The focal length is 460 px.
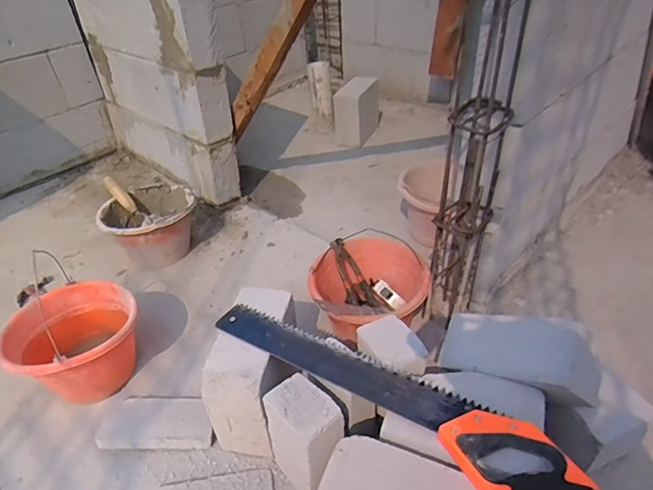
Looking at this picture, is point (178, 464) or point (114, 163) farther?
point (114, 163)

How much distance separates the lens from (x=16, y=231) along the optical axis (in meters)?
1.410

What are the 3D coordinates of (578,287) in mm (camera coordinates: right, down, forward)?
(559, 97, 1045)

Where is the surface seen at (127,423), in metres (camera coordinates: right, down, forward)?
(-0.358, 0.321, 0.795)

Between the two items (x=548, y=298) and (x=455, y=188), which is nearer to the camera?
(x=455, y=188)

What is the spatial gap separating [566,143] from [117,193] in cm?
111.6

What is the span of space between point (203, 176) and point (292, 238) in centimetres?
36.3

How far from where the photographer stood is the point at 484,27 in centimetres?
77.5

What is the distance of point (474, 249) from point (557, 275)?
32.0 centimetres

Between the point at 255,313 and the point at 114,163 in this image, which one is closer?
the point at 255,313

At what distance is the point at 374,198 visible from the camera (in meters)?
1.459

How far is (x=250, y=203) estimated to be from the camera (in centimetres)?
148.9

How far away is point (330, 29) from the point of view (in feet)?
7.870

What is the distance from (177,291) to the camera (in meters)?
1.142

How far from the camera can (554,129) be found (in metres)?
0.945

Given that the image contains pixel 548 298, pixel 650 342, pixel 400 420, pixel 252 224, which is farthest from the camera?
pixel 252 224

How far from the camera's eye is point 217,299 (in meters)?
1.105

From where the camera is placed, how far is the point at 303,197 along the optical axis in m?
1.525

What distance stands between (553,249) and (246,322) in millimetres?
806

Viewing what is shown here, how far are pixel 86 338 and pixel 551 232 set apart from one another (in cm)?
112.5

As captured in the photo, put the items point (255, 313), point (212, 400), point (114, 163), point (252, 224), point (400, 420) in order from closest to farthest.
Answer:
point (400, 420) → point (212, 400) → point (255, 313) → point (252, 224) → point (114, 163)

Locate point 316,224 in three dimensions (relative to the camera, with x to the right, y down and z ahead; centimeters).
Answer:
(-3.1, -5.9, 138.5)

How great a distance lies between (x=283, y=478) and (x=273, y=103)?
201.1 cm
